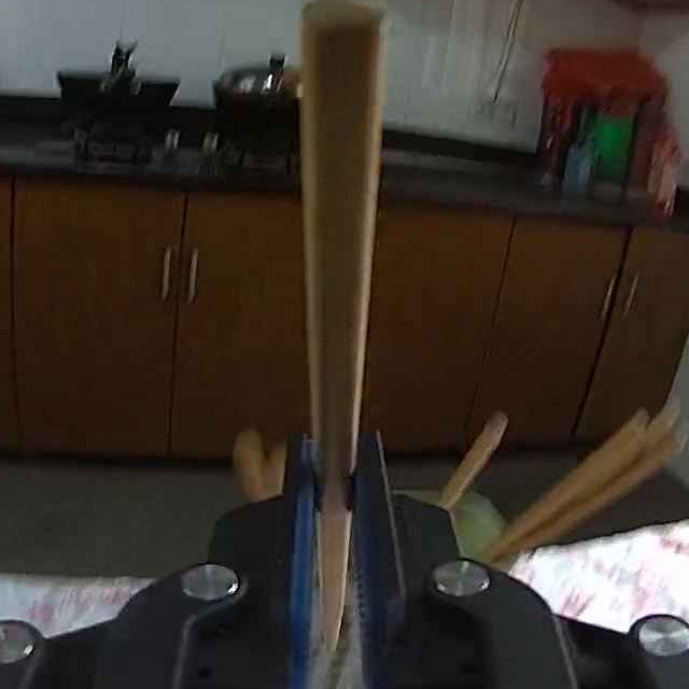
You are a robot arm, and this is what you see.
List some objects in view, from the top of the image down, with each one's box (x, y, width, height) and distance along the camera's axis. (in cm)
- cooking pot: [57, 43, 123, 68], 137.4 cm
- red plastic bag: [542, 47, 127, 61], 189.0 cm
- cooking pot: [213, 53, 87, 55], 150.5 cm
- black gas stove: [58, 109, 241, 66], 157.8 cm
- red bottle: [648, 122, 35, 94], 173.1 cm

